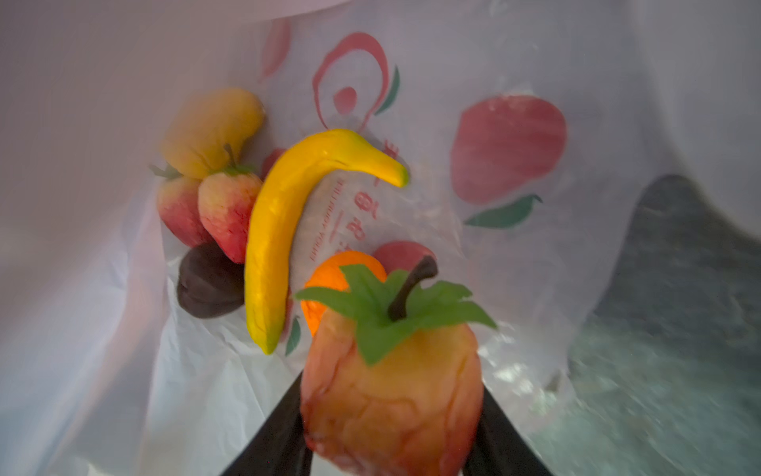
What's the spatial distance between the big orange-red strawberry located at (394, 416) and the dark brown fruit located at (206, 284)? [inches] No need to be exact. Roughly 8 inches.
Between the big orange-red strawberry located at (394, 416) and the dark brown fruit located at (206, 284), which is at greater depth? The dark brown fruit is farther.
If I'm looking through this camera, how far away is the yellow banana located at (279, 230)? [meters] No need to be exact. Its depth is about 0.20 meters.
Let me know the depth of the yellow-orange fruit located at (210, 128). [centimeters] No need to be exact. 21 centimeters from the camera.
